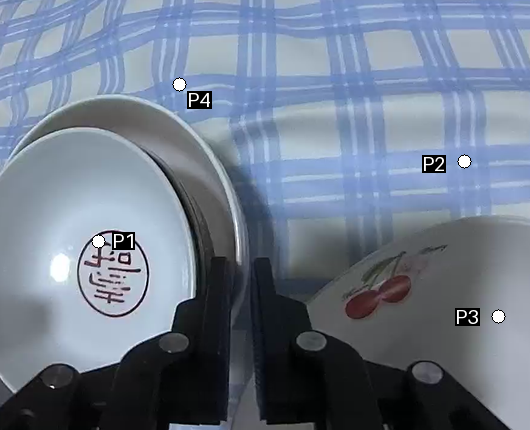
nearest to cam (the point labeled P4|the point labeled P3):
point labeled P3
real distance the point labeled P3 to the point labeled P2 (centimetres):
7.2
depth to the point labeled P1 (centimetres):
16.2
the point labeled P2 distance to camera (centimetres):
15.5
